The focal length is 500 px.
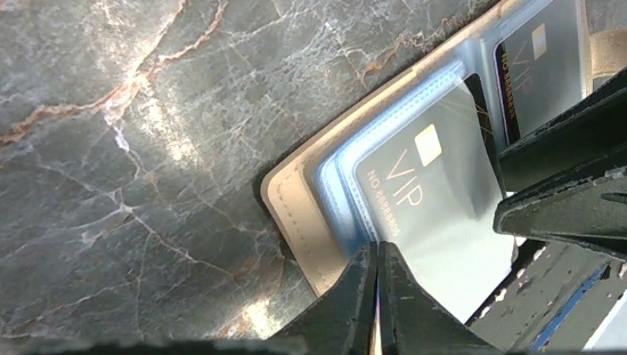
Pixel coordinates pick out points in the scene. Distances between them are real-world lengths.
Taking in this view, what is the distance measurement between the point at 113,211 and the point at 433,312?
2.70 inches

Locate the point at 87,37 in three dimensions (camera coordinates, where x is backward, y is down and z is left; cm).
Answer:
(-9.8, -2.6, 4.1)

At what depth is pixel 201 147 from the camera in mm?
116

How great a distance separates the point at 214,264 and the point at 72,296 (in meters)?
0.031

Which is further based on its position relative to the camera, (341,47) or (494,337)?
(494,337)

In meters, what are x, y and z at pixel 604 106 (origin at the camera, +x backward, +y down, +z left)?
(-0.145, -0.023, -0.092)

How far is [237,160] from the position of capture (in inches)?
4.81

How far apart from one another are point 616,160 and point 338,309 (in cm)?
9.9

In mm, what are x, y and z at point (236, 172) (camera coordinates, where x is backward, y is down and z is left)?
(-123, -1, 18)

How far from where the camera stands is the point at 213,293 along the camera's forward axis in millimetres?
128

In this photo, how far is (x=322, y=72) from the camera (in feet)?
0.426

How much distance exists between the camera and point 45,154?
0.324 feet

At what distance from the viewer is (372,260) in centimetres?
12.4

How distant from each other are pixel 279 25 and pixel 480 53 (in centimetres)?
6.9

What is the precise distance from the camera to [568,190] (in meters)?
0.142

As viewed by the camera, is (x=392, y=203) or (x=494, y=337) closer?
(x=392, y=203)

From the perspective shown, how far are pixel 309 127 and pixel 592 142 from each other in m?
0.094

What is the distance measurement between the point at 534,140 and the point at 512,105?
0.016 meters

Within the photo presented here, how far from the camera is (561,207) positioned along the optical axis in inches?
5.82

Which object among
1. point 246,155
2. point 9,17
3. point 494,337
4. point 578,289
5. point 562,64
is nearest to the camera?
point 9,17

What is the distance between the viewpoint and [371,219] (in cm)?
14.3

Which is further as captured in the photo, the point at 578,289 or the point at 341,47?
the point at 578,289

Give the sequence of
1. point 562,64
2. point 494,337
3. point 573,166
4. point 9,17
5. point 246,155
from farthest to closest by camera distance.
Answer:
point 494,337 → point 562,64 → point 573,166 → point 246,155 → point 9,17
